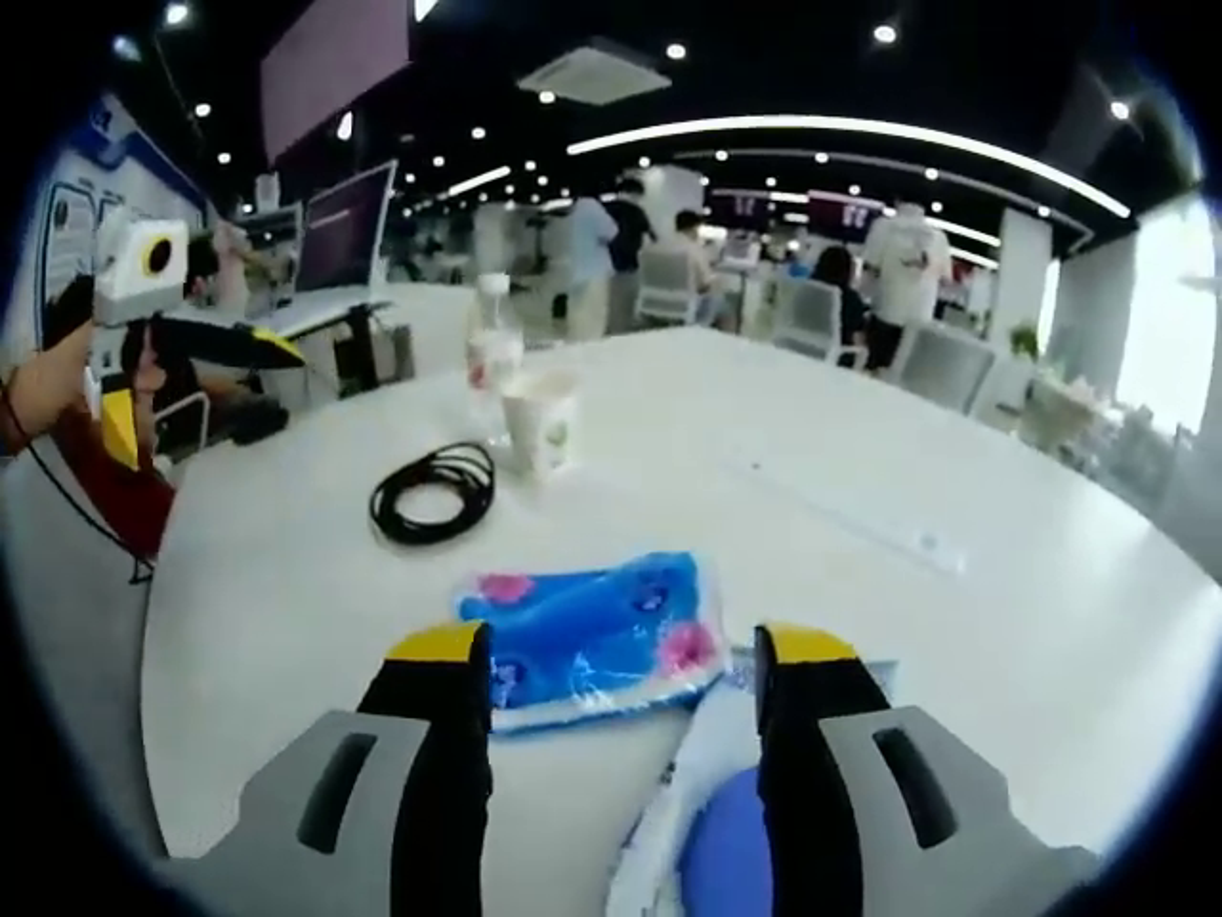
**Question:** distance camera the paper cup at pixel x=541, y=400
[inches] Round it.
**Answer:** roughly 13 in

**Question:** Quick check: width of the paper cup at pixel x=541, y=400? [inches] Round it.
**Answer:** roughly 2 in

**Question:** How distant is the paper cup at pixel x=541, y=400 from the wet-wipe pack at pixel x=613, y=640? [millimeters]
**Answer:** roughly 199 mm

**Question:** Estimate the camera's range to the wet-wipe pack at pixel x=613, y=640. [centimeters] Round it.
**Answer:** roughly 19 cm

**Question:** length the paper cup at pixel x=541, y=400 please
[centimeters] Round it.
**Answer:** roughly 10 cm

